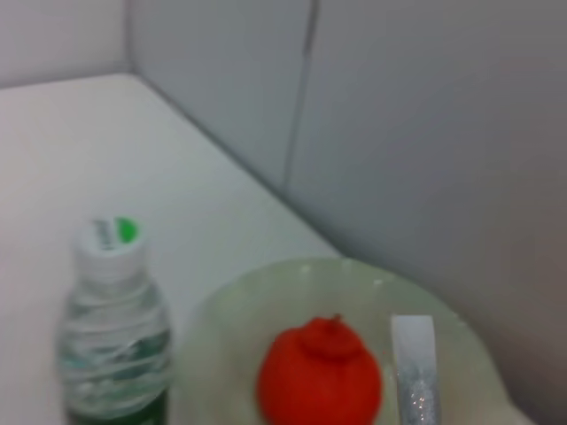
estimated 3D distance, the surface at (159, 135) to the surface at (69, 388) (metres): 0.46
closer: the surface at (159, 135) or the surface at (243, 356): surface at (243, 356)
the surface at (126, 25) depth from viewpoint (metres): 0.80
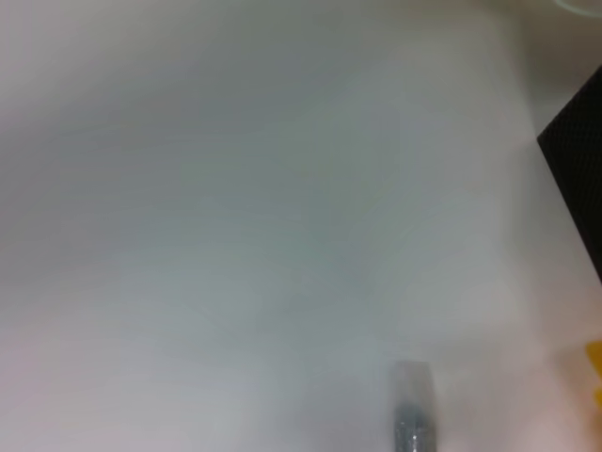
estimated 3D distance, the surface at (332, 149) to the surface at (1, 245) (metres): 0.13
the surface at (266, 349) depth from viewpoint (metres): 0.21
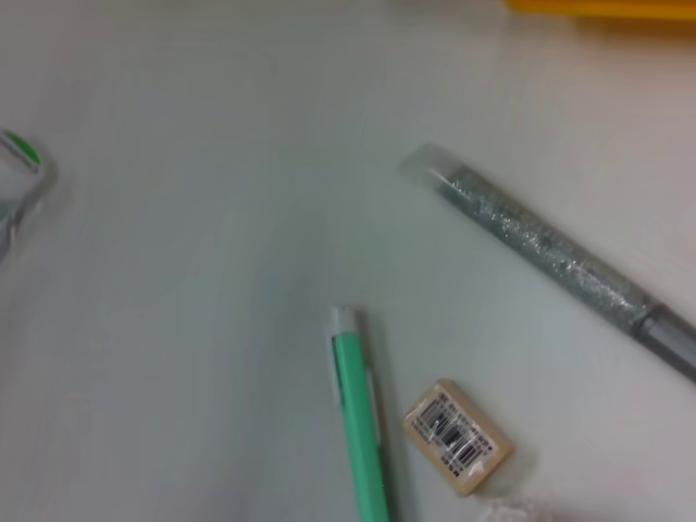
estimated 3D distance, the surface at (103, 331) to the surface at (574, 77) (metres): 0.23
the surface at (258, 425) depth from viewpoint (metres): 0.26
